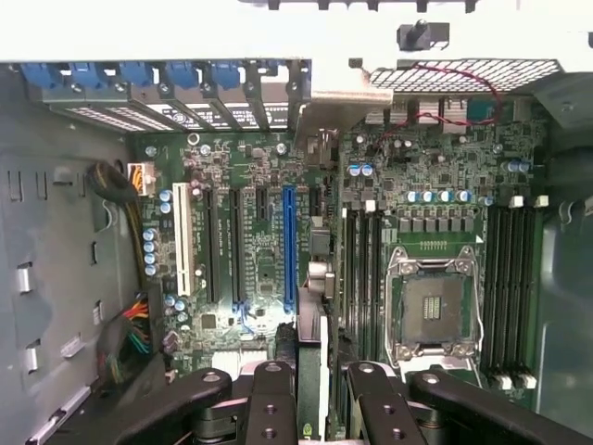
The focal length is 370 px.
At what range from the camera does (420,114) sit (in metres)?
0.25

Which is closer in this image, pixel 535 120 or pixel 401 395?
pixel 401 395

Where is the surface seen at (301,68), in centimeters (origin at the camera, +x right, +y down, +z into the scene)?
(0.3, -7.2, 16.6)

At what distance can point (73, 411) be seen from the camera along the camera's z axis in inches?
7.75

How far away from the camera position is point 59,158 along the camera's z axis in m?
0.20

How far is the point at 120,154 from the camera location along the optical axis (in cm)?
26.7

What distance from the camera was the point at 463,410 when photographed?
8.9 cm

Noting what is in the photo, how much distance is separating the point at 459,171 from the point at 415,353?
5.98 inches

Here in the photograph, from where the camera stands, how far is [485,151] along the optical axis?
0.29 m

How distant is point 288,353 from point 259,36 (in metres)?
0.11

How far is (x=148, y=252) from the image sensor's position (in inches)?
11.13

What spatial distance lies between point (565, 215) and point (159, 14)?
29.9 cm

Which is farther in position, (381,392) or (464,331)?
(464,331)

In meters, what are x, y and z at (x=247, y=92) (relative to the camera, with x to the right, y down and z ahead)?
(-0.023, -0.064, 0.173)

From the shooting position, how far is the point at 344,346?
0.13 m

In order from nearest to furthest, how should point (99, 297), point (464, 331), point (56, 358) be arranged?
point (56, 358) → point (99, 297) → point (464, 331)

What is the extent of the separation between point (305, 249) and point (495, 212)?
0.503 ft

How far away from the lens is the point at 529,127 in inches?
11.24

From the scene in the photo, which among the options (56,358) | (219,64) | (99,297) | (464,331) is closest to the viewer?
(219,64)

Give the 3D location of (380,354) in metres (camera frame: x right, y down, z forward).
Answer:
(0.070, 0.105, 0.300)

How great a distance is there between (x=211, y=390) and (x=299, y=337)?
4.3 centimetres

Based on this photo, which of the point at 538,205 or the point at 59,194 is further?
the point at 538,205

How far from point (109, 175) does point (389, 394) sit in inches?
8.30
